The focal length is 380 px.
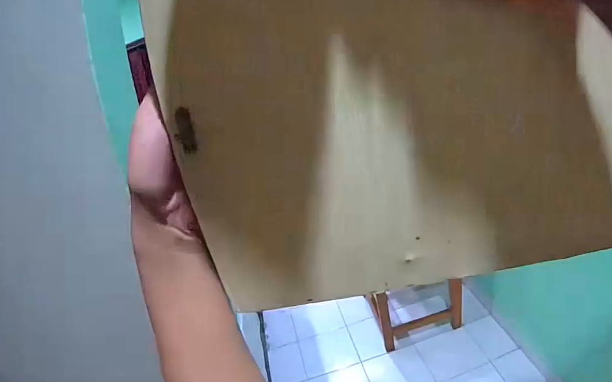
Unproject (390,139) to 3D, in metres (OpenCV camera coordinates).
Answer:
(0.047, -0.030, 0.213)

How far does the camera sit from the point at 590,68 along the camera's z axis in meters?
0.184

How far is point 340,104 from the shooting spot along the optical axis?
0.207 meters

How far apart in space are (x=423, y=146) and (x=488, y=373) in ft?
5.767

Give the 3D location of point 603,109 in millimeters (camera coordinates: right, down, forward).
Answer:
(189, -63, 193)

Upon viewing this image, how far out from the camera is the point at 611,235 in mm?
228

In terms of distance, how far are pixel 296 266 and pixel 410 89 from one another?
135 millimetres

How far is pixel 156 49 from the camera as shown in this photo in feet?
0.652

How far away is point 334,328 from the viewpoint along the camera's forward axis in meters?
2.204

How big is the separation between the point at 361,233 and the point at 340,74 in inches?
3.97

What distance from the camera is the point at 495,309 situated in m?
1.826

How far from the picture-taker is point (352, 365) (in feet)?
6.212

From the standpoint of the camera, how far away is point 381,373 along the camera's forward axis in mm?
1787

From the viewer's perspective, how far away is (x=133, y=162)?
224 mm

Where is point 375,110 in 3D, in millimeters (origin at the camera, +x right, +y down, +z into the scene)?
(36, -45, 206)
